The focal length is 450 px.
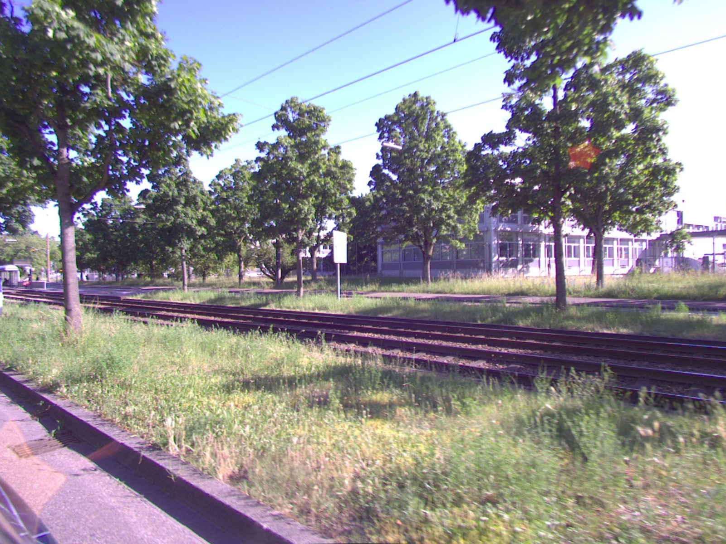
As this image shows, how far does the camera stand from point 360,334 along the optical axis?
12.4m

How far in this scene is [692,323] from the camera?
36.1ft

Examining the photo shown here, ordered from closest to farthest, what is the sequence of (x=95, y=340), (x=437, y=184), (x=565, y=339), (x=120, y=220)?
(x=95, y=340) → (x=565, y=339) → (x=437, y=184) → (x=120, y=220)

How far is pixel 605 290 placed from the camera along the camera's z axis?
24199 millimetres

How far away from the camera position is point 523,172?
13.0 m

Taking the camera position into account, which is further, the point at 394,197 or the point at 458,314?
the point at 394,197

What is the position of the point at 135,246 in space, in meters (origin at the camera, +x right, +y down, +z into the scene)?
(-31.20, -3.45, 62.23)

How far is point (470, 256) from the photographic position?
140 feet

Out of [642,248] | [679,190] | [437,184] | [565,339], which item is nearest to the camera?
[565,339]

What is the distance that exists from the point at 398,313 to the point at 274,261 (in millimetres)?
30826

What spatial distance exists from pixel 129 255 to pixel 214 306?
47100 mm

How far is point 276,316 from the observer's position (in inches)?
707

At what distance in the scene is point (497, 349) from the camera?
9552 mm

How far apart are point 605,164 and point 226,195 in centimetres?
3857

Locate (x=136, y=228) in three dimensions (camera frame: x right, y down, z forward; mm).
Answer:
(-30920, -5786, 61743)

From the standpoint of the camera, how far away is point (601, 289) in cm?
2435

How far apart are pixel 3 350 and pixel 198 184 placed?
910 inches

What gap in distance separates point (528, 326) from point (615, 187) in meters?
15.8

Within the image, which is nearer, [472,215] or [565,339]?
[565,339]

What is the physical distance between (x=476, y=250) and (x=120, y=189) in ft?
121

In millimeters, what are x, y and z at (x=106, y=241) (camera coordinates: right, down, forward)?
(-41029, -4748, 72548)

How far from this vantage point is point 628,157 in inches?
460

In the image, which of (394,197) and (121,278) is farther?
(121,278)
